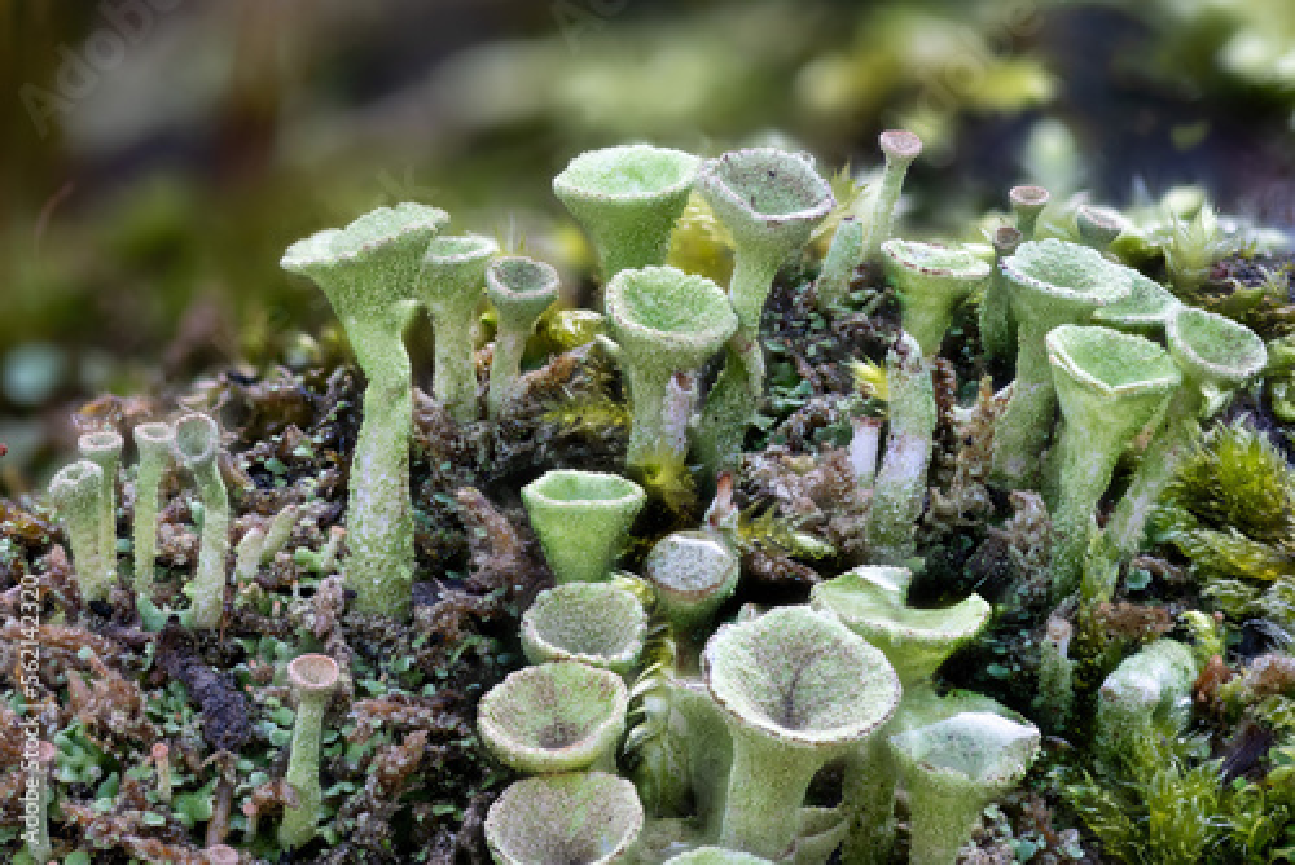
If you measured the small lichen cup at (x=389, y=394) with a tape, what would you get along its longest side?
0.016 m
